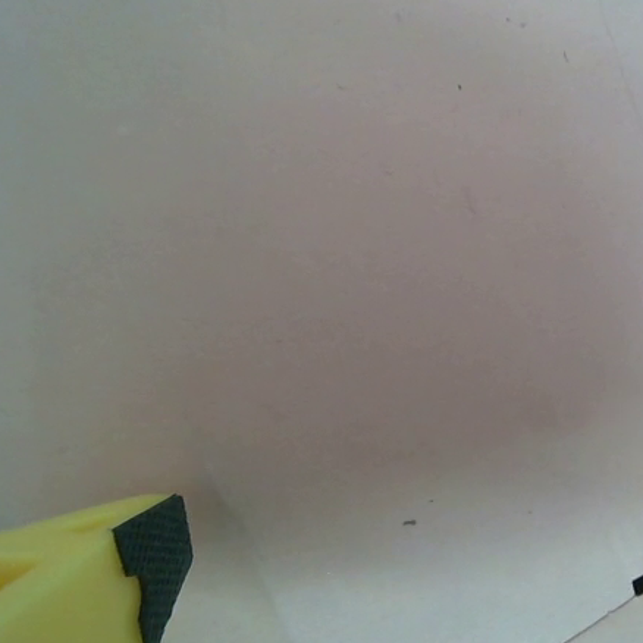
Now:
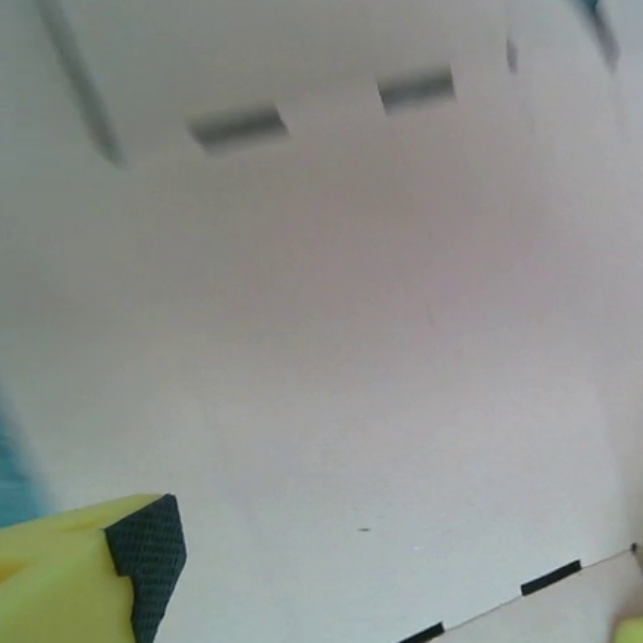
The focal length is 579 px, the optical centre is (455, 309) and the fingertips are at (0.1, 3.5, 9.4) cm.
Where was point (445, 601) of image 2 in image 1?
[537, 614]
